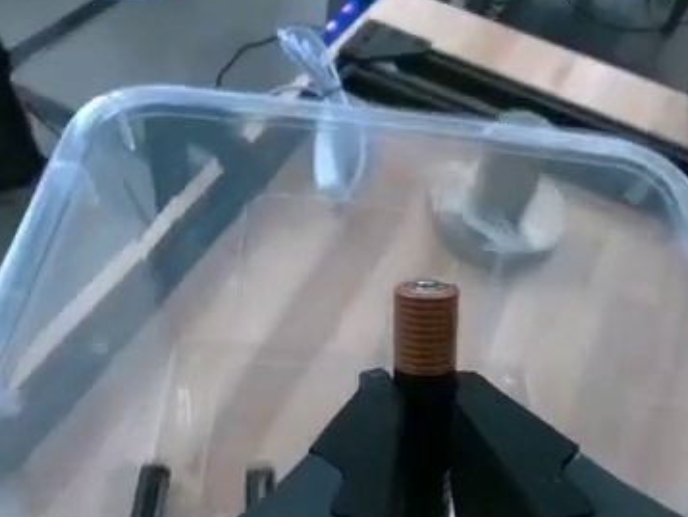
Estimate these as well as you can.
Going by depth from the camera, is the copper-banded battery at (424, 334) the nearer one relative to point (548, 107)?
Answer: yes
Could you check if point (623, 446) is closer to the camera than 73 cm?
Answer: yes
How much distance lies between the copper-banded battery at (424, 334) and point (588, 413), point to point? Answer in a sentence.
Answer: The 3D distance between the copper-banded battery at (424, 334) and point (588, 413) comes to 0.298 m.
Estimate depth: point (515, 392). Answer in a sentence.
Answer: Point (515, 392) lies at roughly 0.356 m from the camera.
